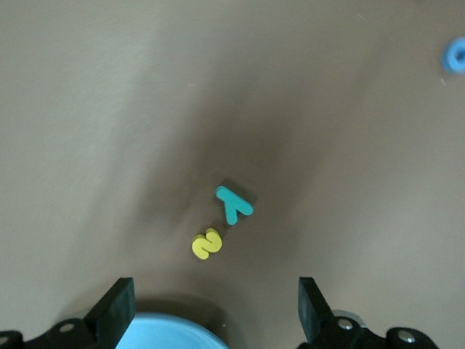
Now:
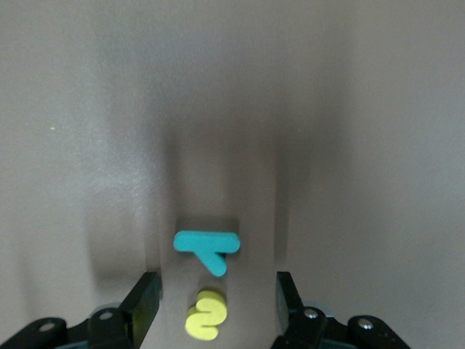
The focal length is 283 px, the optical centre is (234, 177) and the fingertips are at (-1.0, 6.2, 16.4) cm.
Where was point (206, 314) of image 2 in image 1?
[209, 242]
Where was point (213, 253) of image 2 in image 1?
[235, 209]
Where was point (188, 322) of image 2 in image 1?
[195, 242]
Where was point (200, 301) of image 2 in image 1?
[209, 233]
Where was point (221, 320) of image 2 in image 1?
[215, 250]
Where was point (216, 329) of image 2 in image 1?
[208, 254]
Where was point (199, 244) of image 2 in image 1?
[229, 200]
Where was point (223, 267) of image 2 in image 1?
[235, 220]
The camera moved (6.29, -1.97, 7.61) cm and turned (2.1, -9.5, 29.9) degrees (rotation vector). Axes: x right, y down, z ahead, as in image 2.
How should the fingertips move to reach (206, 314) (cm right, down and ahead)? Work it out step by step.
In image 1: (209, 242)
Lens distortion: small
With the camera's turn undone = (209, 242) rotated by (-2.1, 9.5, -29.9) degrees = (293, 245)
Disparity in x = 293 - 206 = 87 px
Pixels from centre = 293 - 234 = 59 px
Depth = (focal length * move right - pixels from centre * move ahead) / disparity = (283 * 6.29 - 59 * 7.61) / 87 = (1780.07 - 448.99) / 87 = 1331.08 / 87 = 15.3 cm
Right of the camera = (x - centre x) * depth / focal length = (206 - 234) * 15.3 / 283 = -1.5 cm
Down from the camera = (y - centre y) * depth / focal length = (314 - 177) * 15.3 / 283 = 7.4 cm
Offset = (right, down, depth) - fingertips = (-1.5, 7.4, 15.3) - (-1.0, 6.2, 16.4) = (-0.5, 1.2, -1.1) cm
Between the fingers? maybe
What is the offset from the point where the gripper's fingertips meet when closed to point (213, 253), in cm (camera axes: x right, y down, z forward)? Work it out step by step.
In image 1: (235, 209)
Lens distortion: small
With the camera's turn undone = (235, 209) rotated by (-2.1, 9.5, -29.9) degrees = (299, 203)
Disparity in x = 299 - 213 = 86 px
Pixels from centre = 299 - 234 = 65 px
Depth = (focal length * move right - pixels from centre * move ahead) / disparity = (283 * 6.29 - 65 * 7.61) / 86 = (1780.07 - 494.65) / 86 = 1285.42 / 86 = 14.9 cm
Right of the camera = (x - centre x) * depth / focal length = (213 - 234) * 14.9 / 283 = -1.1 cm
Down from the camera = (y - centre y) * depth / focal length = (253 - 177) * 14.9 / 283 = 4.0 cm
Offset = (right, down, depth) - fingertips = (-1.1, 4.0, 14.9) - (-1.0, 6.2, 16.4) = (-0.1, -2.2, -1.5) cm
Between the fingers? no
